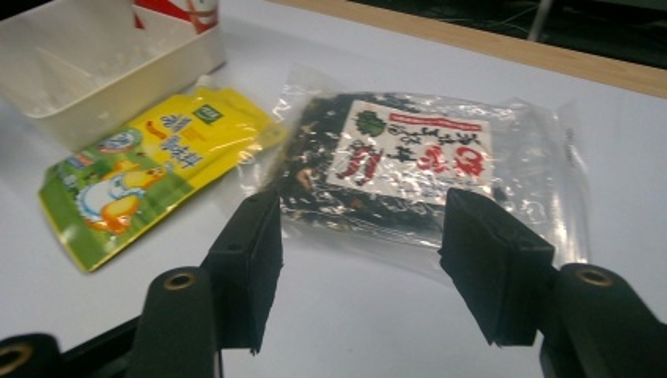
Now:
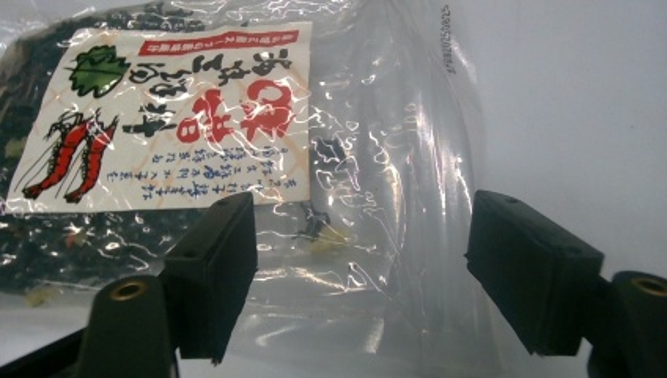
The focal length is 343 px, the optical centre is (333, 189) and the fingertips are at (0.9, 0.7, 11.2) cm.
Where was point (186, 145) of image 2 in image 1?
[422, 171]
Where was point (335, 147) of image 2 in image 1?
[504, 190]
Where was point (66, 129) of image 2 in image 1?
[356, 149]
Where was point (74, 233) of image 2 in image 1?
[359, 201]
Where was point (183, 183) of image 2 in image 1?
[419, 189]
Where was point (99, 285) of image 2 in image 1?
[372, 229]
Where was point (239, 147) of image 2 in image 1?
[452, 178]
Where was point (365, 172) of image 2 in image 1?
[522, 206]
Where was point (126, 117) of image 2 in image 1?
[388, 150]
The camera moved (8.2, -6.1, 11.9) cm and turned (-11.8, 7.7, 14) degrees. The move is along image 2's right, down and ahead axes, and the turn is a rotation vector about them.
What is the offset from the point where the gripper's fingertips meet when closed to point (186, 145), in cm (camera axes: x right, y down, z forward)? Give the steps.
In image 1: (422, 171)
Lens distortion: small
Corrected for the turn = (422, 171) rotated by (11.8, -7.7, -14) degrees = (361, 84)
Parallax in x = 361 - 186 = 175 px
Pixels from centre = 361 - 333 = 28 px
Depth = (focal length * move right - pixels from centre * move ahead) / parallax = (343 * 8.2 - 28 * 11.9) / 175 = (2812.6 - 333.2) / 175 = 2479.4 / 175 = 14.2 cm
Right of the camera = (x - centre x) * depth / focal length = (186 - 333) * 14.2 / 343 = -6.1 cm
Down from the camera = (y - centre y) * depth / focal length = (145 - 189) * 14.2 / 343 = -1.8 cm
Offset = (right, down, depth) - fingertips = (-6.1, -1.8, 14.2) - (0.9, 0.7, 11.2) = (-7.0, -2.5, 3.0) cm
If I closed now, would that point be between the fingertips? no
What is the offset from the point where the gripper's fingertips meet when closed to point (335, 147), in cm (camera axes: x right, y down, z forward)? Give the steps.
In image 1: (504, 190)
Lens distortion: small
Corrected for the turn = (504, 190) rotated by (11.8, -7.7, -14) degrees = (441, 85)
Parallax in x = 441 - 335 = 106 px
Pixels from centre = 441 - 333 = 108 px
Depth = (focal length * move right - pixels from centre * move ahead) / parallax = (343 * 8.2 - 108 * 11.9) / 106 = (2812.6 - 1285.2) / 106 = 1527.4 / 106 = 14.4 cm
Right of the camera = (x - centre x) * depth / focal length = (335 - 333) * 14.4 / 343 = 0.1 cm
Down from the camera = (y - centre y) * depth / focal length = (147 - 189) * 14.4 / 343 = -1.8 cm
Offset = (right, down, depth) - fingertips = (0.1, -1.8, 14.4) - (0.9, 0.7, 11.2) = (-0.8, -2.5, 3.2) cm
If I closed now, would that point be between the fingertips? no
